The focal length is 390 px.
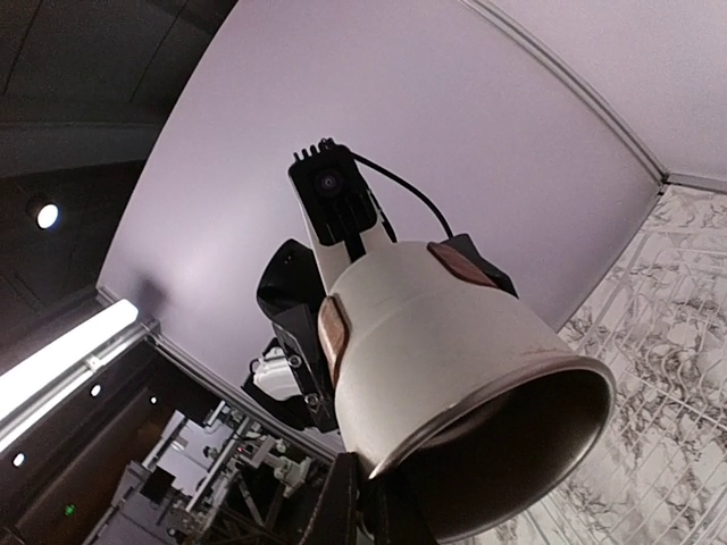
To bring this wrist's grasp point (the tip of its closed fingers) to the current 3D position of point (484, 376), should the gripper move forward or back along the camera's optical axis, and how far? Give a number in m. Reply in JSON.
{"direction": "back", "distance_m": 0.020}

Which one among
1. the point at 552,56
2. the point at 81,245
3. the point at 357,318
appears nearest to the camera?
the point at 357,318

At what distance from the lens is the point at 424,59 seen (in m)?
0.675

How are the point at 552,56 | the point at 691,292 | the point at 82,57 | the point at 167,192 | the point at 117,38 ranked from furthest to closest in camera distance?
the point at 117,38 → the point at 82,57 → the point at 167,192 → the point at 552,56 → the point at 691,292

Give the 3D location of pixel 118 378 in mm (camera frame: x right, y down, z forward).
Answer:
(-3526, 1630, 4975)

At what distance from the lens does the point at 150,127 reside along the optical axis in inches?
116.32

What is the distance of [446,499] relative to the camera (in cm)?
11.6

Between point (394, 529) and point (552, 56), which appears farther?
point (552, 56)

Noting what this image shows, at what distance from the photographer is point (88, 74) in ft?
6.474

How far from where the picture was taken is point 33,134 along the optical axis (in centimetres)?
179.4

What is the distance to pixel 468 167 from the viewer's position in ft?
2.345

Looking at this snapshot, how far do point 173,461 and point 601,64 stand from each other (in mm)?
4650

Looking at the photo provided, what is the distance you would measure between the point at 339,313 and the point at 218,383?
86.4cm

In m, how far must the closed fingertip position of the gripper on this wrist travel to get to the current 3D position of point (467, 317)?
0.047

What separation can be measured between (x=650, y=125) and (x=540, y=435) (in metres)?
0.732

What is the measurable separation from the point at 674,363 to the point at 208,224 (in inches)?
34.68

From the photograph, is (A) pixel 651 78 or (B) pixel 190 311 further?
(B) pixel 190 311

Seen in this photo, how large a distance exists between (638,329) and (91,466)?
6038mm

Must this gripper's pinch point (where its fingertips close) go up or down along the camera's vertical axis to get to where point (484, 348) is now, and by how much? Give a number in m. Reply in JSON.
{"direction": "up", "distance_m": 0.034}

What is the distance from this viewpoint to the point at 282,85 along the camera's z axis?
71.5cm

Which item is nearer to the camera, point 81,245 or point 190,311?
point 190,311

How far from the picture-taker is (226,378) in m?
0.885

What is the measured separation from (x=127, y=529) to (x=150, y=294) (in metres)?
3.425

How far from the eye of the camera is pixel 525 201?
716mm

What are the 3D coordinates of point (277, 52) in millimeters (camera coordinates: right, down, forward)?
(-155, -438, 699)

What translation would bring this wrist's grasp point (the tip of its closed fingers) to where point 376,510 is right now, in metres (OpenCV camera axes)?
(0.002, 0.000, -0.022)

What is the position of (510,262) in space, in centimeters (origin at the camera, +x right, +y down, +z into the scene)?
(31.4, -1.4, 74.7)
